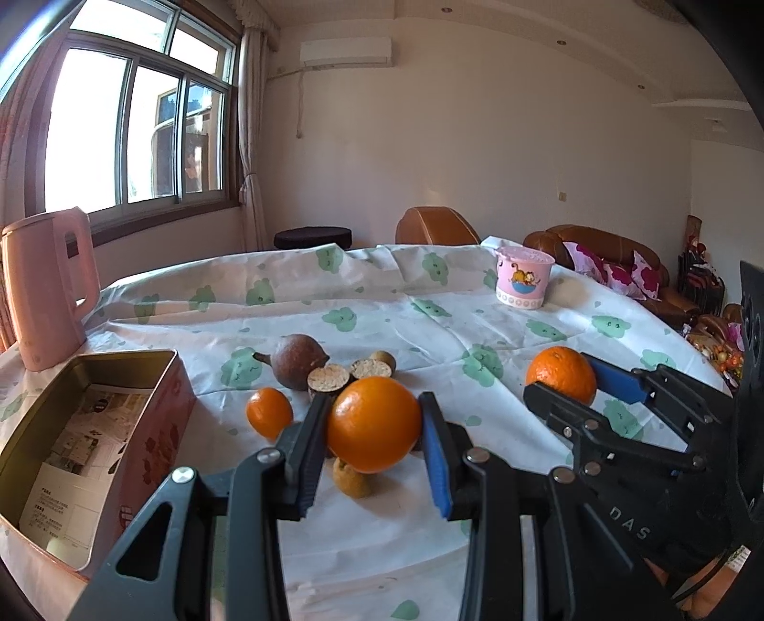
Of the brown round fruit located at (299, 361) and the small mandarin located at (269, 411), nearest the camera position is the small mandarin.
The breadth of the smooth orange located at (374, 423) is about 3.3 cm.
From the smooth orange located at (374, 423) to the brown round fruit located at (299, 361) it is 13.8 cm.
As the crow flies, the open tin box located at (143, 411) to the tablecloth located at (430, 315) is 33.7 cm.
